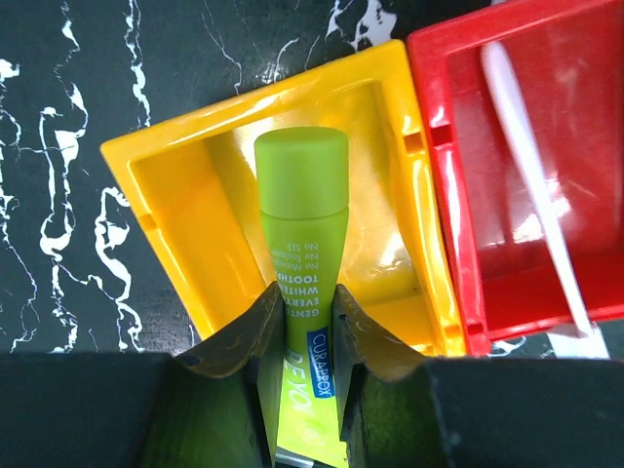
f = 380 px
Does pixel (122, 146) lie beyond 8 cm of the camera?
A. Yes
B. No
Answer: A
Does pixel (44, 348) lie beyond 40 cm of the camera?
A. No
B. Yes
Answer: A
Does pixel (560, 302) lie beyond 10 cm of the camera?
A. Yes
B. No
Answer: A
Does pixel (136, 27) lie beyond 10 cm of the camera?
A. No
B. Yes
Answer: B
